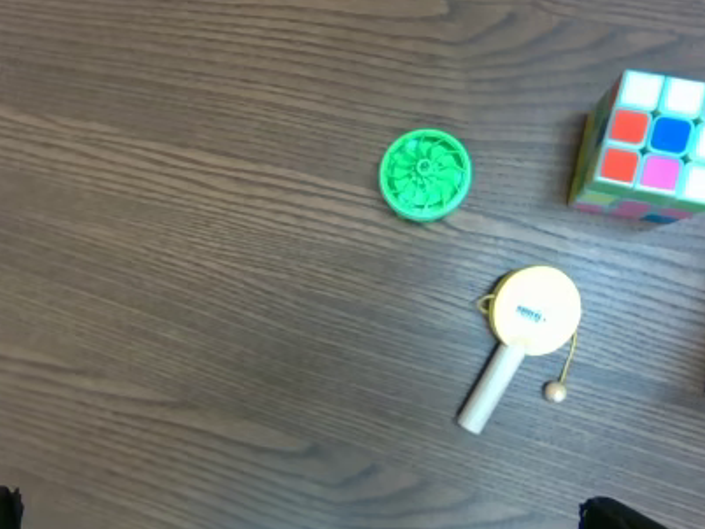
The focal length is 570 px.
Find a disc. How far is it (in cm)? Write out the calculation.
Location: (421, 174)
Endpoints: (391, 208), (458, 142)
Apparent size = √((458 − 391)² + (208 − 142)²) = 94 px
True size ≈ 5.2 cm
Depth = focal length × true size ÷ apparent size = 570 × 5.2 ÷ 94 = 31.5 cm
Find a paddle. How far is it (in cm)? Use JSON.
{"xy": [521, 340], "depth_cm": 31.6}
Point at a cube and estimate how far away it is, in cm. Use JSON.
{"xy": [665, 142], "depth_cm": 26.7}
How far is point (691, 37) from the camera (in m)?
0.318
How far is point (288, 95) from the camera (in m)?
0.363
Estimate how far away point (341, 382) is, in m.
0.353
